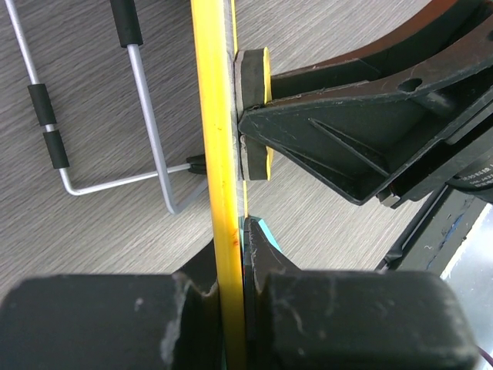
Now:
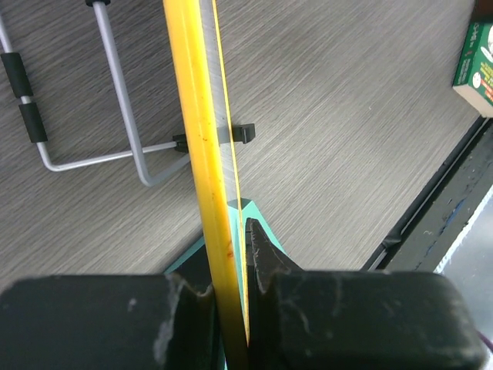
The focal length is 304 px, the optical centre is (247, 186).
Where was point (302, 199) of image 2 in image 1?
[308, 216]
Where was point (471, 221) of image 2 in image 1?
[469, 236]
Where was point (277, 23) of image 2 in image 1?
[286, 47]
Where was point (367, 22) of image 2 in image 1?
hidden
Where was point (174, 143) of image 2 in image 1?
[188, 165]
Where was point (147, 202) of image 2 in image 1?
[161, 220]
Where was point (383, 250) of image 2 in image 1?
[385, 265]
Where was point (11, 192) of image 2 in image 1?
[31, 212]
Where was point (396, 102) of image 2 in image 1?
hidden
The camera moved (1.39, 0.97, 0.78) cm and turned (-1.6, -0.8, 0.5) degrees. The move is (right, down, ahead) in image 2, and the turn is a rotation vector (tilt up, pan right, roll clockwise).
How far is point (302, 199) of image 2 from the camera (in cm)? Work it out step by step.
Same point in image 1: (308, 216)
Lens distortion: small
With the camera's turn undone = (308, 216) rotated by (1.6, 0.8, -0.5) degrees = (313, 207)
Parallax in x = 313 - 302 = 11 px
Pixels from centre = 313 - 247 = 66 px
Depth = (focal length · move right - pixels from centre · move ahead) / parallax = (304 · 1.39 - 66 · 0.78) / 11 = (422.56 - 51.48) / 11 = 371.08 / 11 = 33.7 cm
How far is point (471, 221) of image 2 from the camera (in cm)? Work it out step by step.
Same point in image 1: (469, 236)
Lens distortion: small
With the camera's turn undone = (469, 236) rotated by (1.6, 0.8, -0.5) degrees = (475, 226)
Parallax in y = 226 - 221 = 5 px, too small to triangulate
Estimated depth ≈ 56.2 cm
